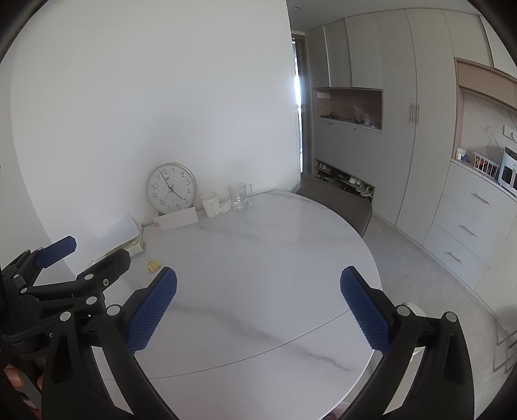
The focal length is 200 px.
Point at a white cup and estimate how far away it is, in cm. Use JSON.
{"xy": [210, 202], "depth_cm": 91.2}
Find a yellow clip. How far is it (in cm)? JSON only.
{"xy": [153, 264], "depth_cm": 68.0}
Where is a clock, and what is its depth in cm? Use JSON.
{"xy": [171, 188], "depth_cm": 89.0}
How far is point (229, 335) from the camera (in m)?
0.459
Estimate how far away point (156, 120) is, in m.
0.745
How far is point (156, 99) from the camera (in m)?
0.699
